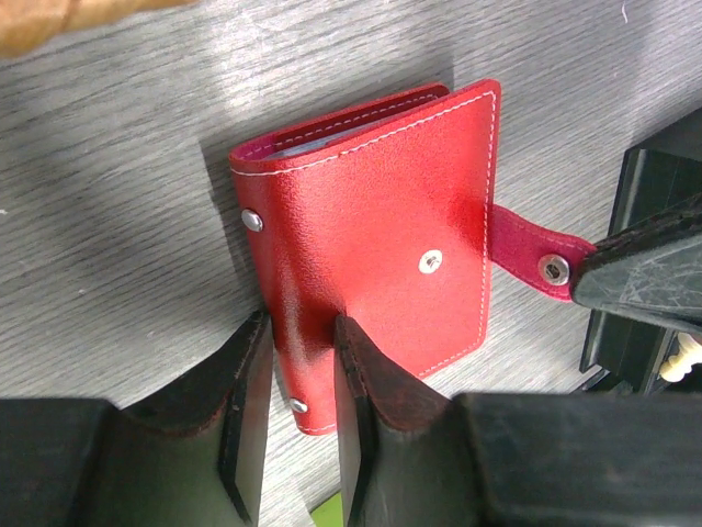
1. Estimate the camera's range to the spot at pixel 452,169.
14.0 cm.
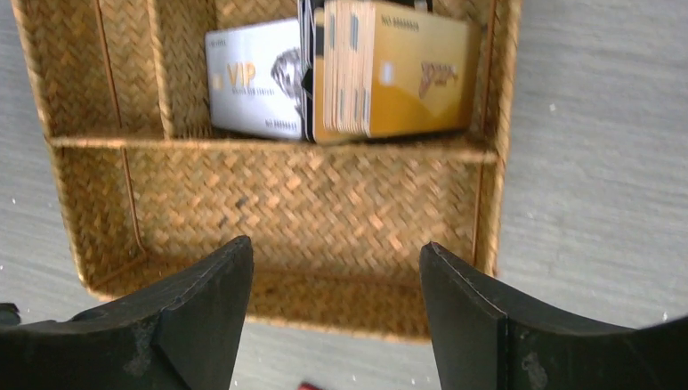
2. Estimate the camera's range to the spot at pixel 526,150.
22.7 cm.
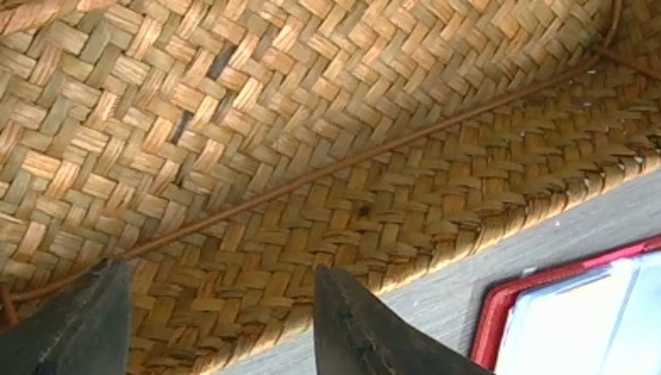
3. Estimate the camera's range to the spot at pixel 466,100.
27.0 cm.
